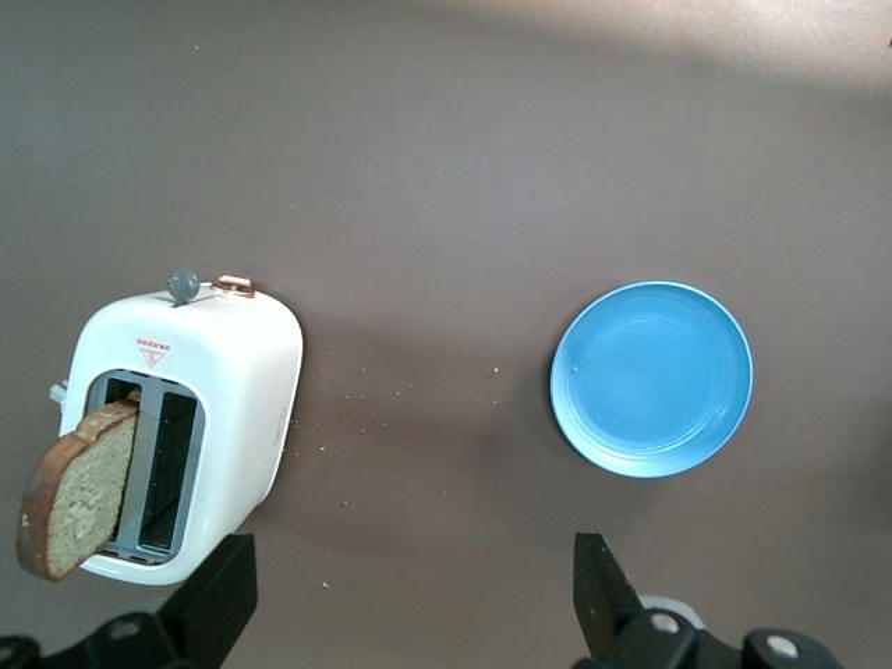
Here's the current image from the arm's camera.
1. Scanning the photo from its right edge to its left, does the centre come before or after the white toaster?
Before.
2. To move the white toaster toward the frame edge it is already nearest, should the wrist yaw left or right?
Right.
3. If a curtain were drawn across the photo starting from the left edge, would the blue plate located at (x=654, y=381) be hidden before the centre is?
No.
